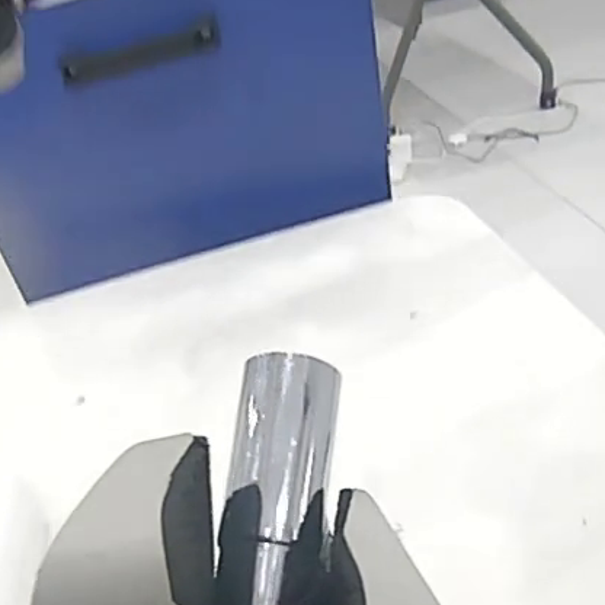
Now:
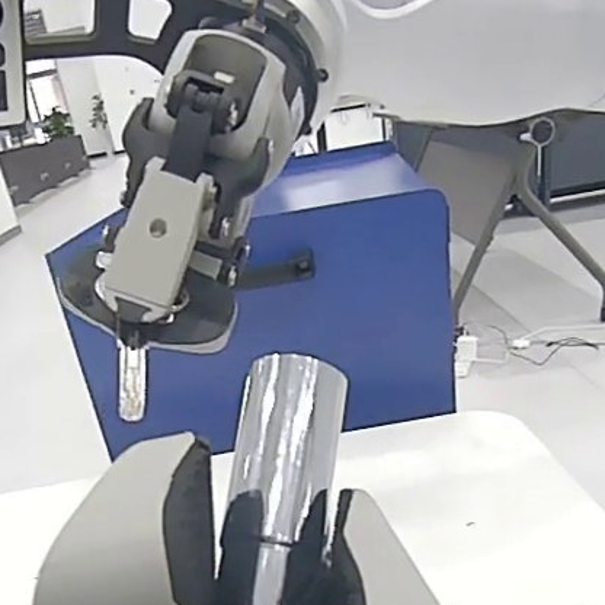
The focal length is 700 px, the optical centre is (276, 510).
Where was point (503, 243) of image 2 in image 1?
[434, 27]
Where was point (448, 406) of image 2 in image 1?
[382, 195]
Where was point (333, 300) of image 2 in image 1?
[243, 76]
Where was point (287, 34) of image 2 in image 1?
out of view
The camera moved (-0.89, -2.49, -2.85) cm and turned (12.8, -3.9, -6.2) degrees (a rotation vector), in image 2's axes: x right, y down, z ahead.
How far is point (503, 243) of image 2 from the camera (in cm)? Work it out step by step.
Same point in image 1: (434, 27)
Lens distortion: too large to triangulate
Depth ≈ 363.9 cm
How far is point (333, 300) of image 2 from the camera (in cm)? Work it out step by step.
Same point in image 1: (243, 76)
Lens distortion: too large to triangulate
Depth ≈ 69.6 cm
